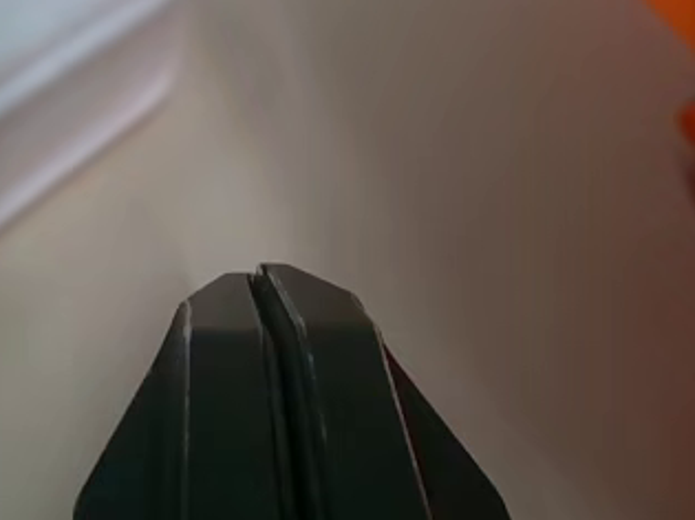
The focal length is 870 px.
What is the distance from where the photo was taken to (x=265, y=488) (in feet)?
0.20

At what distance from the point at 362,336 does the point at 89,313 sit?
45 mm

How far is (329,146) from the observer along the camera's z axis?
0.418 ft

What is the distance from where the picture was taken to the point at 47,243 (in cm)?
10.7

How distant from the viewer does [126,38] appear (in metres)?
0.10

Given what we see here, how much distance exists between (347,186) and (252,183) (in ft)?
0.04

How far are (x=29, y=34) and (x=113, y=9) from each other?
12 millimetres

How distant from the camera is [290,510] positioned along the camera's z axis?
0.202 feet

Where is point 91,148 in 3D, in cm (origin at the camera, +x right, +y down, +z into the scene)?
(-3.4, -1.5, 11.2)

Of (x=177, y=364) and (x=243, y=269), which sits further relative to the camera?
(x=243, y=269)

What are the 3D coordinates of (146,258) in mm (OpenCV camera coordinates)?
(-26, 0, 110)

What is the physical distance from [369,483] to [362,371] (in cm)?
1.0

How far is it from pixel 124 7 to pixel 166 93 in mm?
21

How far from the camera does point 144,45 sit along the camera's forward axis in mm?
110

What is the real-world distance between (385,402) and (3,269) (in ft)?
0.19

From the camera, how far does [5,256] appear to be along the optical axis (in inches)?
4.10

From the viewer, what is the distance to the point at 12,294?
0.10 meters

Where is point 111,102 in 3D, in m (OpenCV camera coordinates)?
(-0.031, -0.021, 0.111)

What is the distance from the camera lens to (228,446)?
63 millimetres
